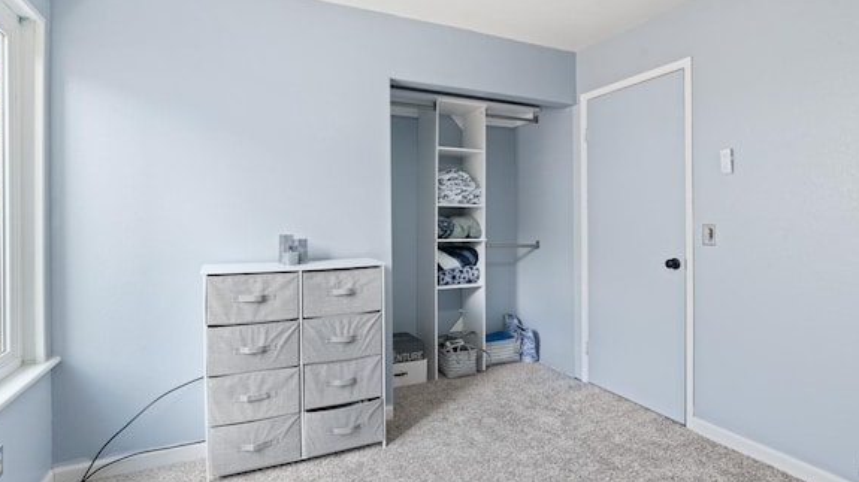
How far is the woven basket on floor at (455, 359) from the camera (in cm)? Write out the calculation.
Opposite edges: (438, 361), (477, 361)
Real span ≈ 29.3 cm
Span in the image = 477 − 438 = 39 px
Focal length ≈ 450 px
Distance from the camera = focal length × real span ÷ span in the image = 450 × 29.3 ÷ 39 = 338.1 cm
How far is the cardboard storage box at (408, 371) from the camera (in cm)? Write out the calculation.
Opposite edges: (393, 376), (427, 370)
Real span ≈ 24.9 cm
Span in the image = √((427 − 393)² + (376 − 370)²) = 35 px
Distance from the camera = focal length × real span ÷ span in the image = 450 × 24.9 ÷ 35 = 320.1 cm
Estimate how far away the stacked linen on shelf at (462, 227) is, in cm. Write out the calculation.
Opposite edges: (437, 227), (481, 227)
Real span ≈ 32.9 cm
Span in the image = 481 − 437 = 44 px
Distance from the camera = focal length × real span ÷ span in the image = 450 × 32.9 ÷ 44 = 336.5 cm
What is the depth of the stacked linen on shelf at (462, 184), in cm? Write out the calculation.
Opposite edges: (437, 190), (482, 190)
Real span ≈ 34.1 cm
Span in the image = 482 − 437 = 45 px
Distance from the camera = focal length × real span ÷ span in the image = 450 × 34.1 ÷ 45 = 341.0 cm
